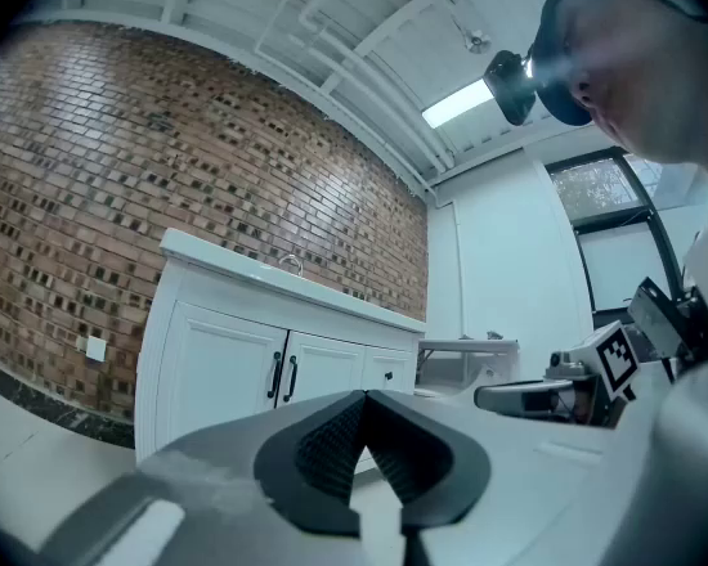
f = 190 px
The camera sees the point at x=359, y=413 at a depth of 0.09 m.
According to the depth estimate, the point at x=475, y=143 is 1.80 m from the camera.
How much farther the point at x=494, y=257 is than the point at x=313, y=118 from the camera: 0.29 m.
